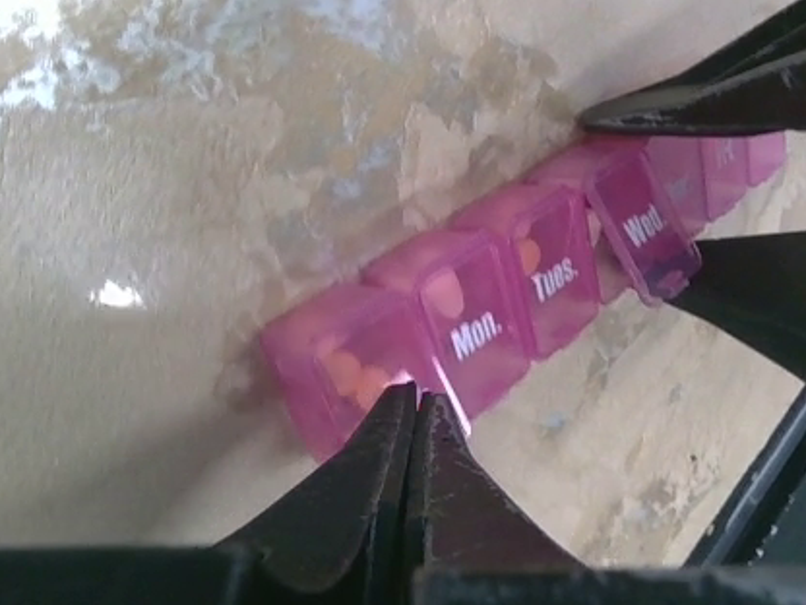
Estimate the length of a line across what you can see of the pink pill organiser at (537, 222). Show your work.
Actual size ≈ 4.1 cm
Edge pixels: (501, 188), (586, 325)
Apparent size = √((586 - 501)² + (325 - 188)²) = 161 px
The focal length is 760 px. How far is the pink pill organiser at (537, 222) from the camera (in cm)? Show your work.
Distance from the camera = focal length × actual size / apparent size = 760 × 4.1 / 161 = 19.4 cm
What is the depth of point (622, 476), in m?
0.261
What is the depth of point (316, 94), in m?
0.162
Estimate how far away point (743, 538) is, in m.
0.339
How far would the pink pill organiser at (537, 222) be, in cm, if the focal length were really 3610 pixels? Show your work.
Distance from the camera = focal length × actual size / apparent size = 3610 × 4.1 / 161 = 91.9 cm
